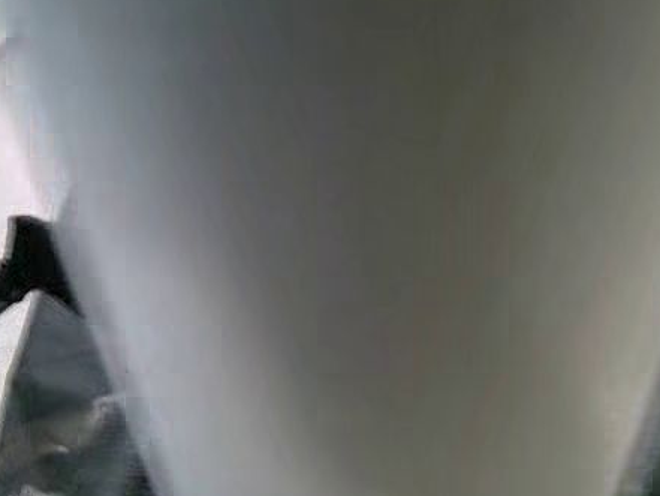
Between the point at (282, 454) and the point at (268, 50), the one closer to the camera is the point at (268, 50).
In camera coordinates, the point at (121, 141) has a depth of 4.5 cm.
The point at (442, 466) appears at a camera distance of 6.1 cm.
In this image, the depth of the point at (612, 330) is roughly 5.5 cm.
